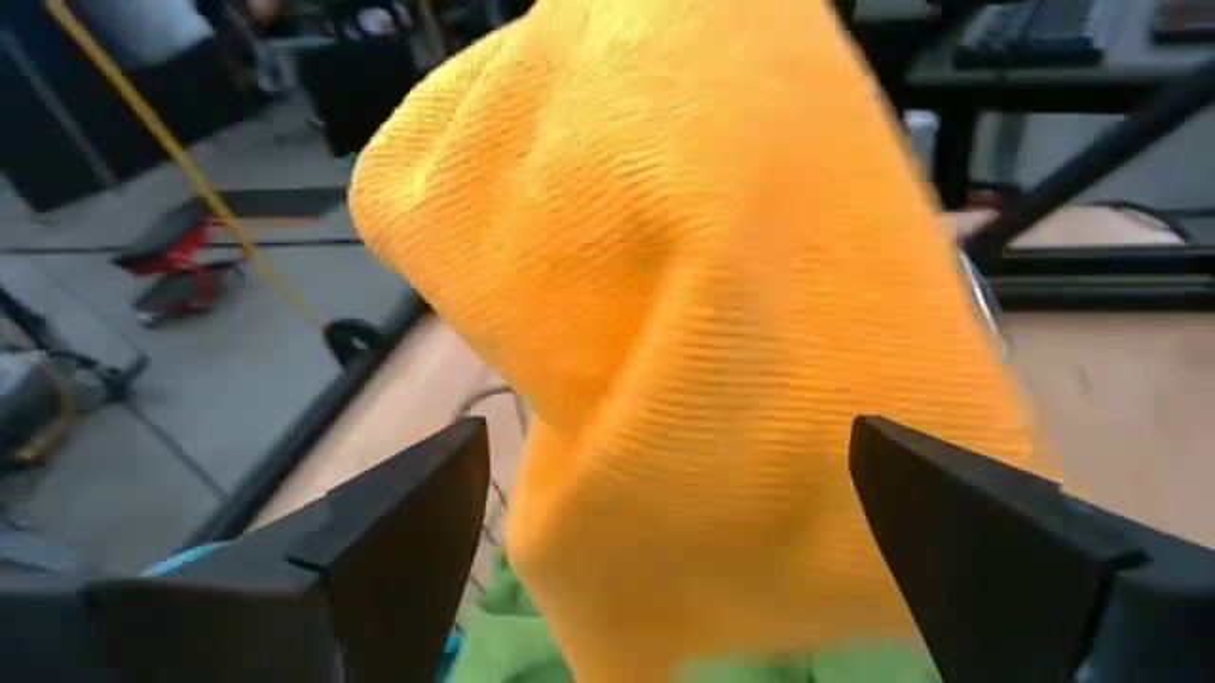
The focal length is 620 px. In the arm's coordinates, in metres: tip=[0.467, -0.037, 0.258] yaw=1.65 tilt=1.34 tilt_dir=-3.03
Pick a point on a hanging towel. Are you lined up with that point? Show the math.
Hanging towel: at (703, 325)
Going straight down, the gripper lands at: (683, 548)
Gap right in the image ≈ 0.010 m
Gap up in the image ≈ 0.019 m
Image right, in the arm's axes = (cos(yaw), sin(yaw)) = (cos(1.65), sin(1.65)) = (-0.079, 0.997)
Image up, in the arm's axes = (-sin(yaw), cos(yaw)) = (-0.997, -0.079)
Move = gap right * image right + gap up * image up = 0.010 * (-0.079, 0.997) + 0.019 * (-0.997, -0.079) = (-0.020, 0.008) m
New position = tip + move = (0.467, -0.037) + (-0.020, 0.008) = (0.447, -0.029) m
Length of the move = sqrt((-0.020)^2 + 0.008^2) = 0.022 m
Lined up (within 0.02 m)? 0.022 >= 0.02, so no
